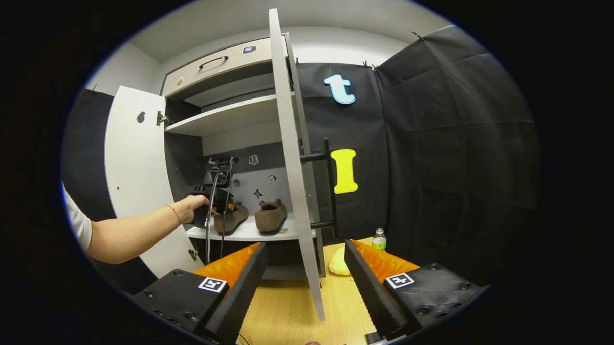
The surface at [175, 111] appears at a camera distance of 45.3 centimetres.
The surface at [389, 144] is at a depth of 100.8 centimetres.
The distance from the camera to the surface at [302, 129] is 39.2 centimetres.
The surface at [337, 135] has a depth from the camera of 99.8 centimetres.
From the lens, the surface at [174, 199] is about 43.5 centimetres away.
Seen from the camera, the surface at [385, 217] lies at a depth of 107.2 centimetres.
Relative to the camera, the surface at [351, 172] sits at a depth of 102.7 centimetres.
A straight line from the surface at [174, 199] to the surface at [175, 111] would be 40.2 centimetres long.
